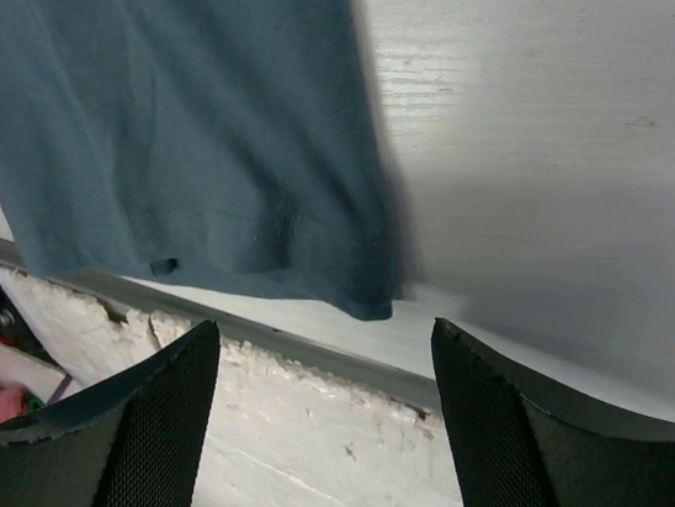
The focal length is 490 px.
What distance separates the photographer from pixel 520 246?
0.430 ft

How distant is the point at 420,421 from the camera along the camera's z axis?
0.179 meters

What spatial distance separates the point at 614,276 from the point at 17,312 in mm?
390

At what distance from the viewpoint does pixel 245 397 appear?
0.240 meters

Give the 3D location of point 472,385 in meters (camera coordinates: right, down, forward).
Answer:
(0.032, 0.031, 0.114)

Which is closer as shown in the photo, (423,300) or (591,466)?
(591,466)

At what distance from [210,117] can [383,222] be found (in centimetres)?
6.4

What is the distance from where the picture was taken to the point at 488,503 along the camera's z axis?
103 mm

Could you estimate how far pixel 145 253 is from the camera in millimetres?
197

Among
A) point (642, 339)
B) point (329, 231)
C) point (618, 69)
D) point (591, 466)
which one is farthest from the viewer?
point (329, 231)

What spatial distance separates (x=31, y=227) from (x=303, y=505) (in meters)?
0.211

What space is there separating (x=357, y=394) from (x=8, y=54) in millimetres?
201

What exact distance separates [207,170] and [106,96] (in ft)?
0.157

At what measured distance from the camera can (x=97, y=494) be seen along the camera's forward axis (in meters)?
0.072

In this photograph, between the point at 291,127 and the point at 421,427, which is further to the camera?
the point at 421,427

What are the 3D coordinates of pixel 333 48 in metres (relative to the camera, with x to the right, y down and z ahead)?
(-0.001, -0.054, 0.128)

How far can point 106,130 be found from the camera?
178 mm

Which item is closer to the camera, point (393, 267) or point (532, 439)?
point (532, 439)

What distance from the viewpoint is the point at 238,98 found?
0.144 m

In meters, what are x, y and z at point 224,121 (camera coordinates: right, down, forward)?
(-0.035, -0.041, 0.152)

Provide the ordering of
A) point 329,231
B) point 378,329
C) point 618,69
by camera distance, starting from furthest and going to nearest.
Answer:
1. point 378,329
2. point 329,231
3. point 618,69

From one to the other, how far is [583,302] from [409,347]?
0.205 feet

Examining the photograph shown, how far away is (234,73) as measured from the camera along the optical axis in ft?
0.463
